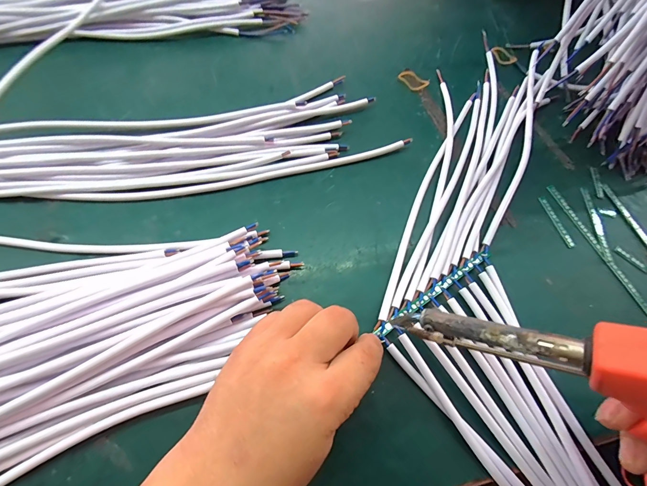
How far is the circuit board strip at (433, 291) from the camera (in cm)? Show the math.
Edges: (376, 335), (489, 250)
Real span ≈ 11.2 cm
Span in the image = √((489 − 376)² + (335 − 250)²) = 141 px
Focal length ≈ 320 px
Depth = focal length × real span / span in the image = 320 × 11.2 / 141 = 25.4 cm
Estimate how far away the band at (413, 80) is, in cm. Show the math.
Edges: (399, 73), (425, 88)
Real span ≈ 3.5 cm
Span in the image = √((425 − 399)² + (88 − 73)²) = 30 px
Depth = focal length × real span / span in the image = 320 × 3.5 / 30 = 37.3 cm
